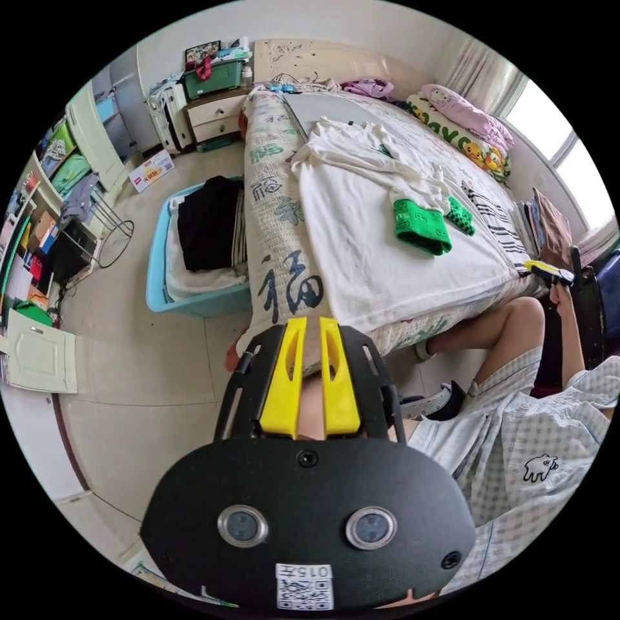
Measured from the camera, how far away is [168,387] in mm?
715

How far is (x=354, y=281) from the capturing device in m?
0.279

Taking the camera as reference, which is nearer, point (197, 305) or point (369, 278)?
point (369, 278)

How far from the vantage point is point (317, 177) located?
1.195ft

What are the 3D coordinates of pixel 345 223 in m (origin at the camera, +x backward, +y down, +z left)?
(-0.314, -0.174, -0.063)

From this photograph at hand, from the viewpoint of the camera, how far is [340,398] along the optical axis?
2.79 inches

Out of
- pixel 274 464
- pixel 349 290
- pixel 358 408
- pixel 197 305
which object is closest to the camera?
pixel 274 464

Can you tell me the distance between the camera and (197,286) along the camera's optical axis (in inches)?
22.05

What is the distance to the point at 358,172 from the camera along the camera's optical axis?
0.384 meters

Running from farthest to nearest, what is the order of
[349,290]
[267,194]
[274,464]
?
[267,194] → [349,290] → [274,464]

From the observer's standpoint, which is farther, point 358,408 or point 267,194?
point 267,194

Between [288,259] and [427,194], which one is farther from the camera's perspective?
[427,194]

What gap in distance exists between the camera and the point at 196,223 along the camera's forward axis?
0.560m

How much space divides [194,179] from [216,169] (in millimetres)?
211

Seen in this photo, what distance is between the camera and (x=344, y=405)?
68 mm

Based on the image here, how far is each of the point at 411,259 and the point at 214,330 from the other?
0.862 meters

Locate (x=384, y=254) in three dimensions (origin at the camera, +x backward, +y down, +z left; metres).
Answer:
(-0.300, -0.110, -0.130)

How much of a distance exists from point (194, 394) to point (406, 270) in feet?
3.225

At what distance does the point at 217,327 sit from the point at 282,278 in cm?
68.9

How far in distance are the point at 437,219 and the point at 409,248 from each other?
4.74 inches

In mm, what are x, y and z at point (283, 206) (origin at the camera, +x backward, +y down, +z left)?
(-337, -228, 61)

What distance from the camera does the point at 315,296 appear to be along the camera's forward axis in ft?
0.901

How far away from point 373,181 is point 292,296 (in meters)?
0.381
